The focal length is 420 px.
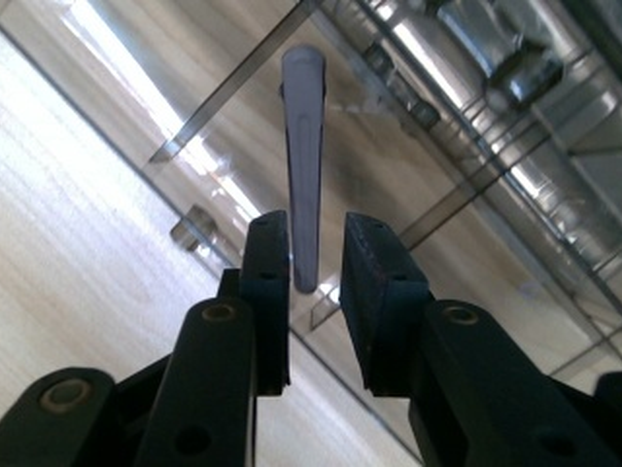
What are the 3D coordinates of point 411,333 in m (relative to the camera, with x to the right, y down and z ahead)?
(0.018, 0.018, 0.078)

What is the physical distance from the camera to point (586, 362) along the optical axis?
0.190 meters

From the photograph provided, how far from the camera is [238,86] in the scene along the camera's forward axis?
0.541ft

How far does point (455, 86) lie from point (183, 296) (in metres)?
0.139

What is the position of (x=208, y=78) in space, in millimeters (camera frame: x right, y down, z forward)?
(-40, -61, 164)

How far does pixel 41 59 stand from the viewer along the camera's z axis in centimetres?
16.0

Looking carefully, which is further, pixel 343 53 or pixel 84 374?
pixel 343 53

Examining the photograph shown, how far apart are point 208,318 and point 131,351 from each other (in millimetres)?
134

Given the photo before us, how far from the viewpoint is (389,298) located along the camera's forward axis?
0.249 ft

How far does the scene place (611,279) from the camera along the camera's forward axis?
0.183 meters

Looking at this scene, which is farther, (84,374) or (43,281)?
(43,281)

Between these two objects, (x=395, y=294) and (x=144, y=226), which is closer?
(x=395, y=294)

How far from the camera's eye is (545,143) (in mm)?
173

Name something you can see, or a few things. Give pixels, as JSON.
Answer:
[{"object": "slim grey metal handle", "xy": [304, 146]}]

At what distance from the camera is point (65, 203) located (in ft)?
0.558

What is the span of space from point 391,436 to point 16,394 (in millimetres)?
172

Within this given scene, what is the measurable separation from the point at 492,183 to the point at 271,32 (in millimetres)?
106

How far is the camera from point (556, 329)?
0.186 meters
